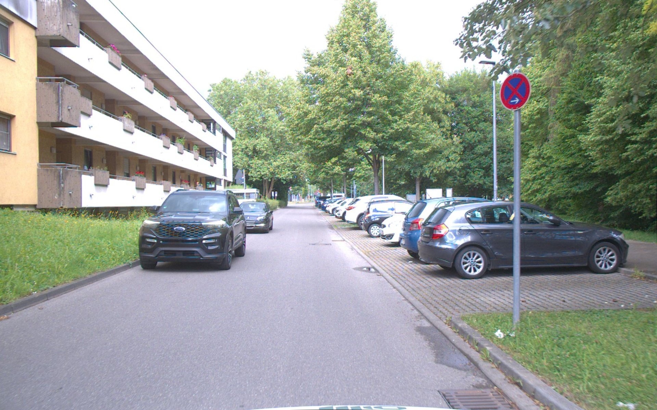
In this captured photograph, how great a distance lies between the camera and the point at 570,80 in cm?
2618

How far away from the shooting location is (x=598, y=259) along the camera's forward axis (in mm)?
10685

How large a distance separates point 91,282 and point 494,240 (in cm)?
752

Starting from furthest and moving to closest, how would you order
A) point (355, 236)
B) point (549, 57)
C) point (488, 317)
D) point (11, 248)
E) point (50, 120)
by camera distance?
point (355, 236), point (50, 120), point (11, 248), point (488, 317), point (549, 57)

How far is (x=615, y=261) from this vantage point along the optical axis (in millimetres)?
10721

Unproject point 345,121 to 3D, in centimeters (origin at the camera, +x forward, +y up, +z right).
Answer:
(2824, 390, 61)

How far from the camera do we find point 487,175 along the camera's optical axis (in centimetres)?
6545

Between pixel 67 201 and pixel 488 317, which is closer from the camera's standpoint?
pixel 488 317

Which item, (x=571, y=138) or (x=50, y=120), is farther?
(x=571, y=138)

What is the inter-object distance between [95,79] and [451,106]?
4154 centimetres

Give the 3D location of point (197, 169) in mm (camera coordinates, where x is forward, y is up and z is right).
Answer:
(46323, 2582, -11384)

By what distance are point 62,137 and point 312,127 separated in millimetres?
12314

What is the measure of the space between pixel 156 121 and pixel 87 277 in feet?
93.4

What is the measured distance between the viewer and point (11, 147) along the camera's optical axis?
16.9 m

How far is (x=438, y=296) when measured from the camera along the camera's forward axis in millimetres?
8882

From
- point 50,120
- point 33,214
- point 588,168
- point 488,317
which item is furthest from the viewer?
point 588,168

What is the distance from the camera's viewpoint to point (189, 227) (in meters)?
12.0

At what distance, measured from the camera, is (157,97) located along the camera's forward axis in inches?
1331

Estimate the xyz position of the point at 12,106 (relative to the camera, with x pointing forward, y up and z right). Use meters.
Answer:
(16.76, 2.76, -9.75)

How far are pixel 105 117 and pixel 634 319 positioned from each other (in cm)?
2357

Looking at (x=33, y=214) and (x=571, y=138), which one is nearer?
(x=33, y=214)

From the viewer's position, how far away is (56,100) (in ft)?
60.1

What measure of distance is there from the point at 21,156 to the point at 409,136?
1852 cm
